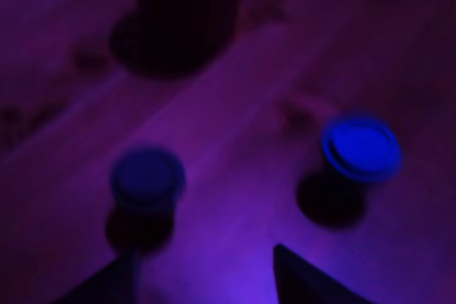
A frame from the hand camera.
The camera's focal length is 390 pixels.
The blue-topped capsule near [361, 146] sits 19.3 centimeters from the camera.
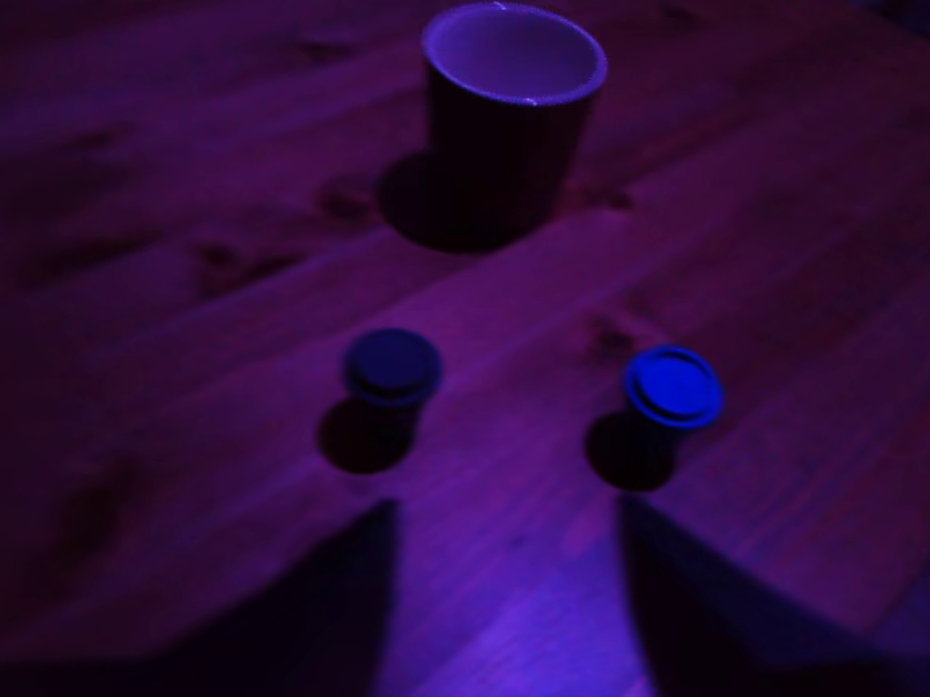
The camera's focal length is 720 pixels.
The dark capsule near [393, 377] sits 26.1 centimeters from the camera.
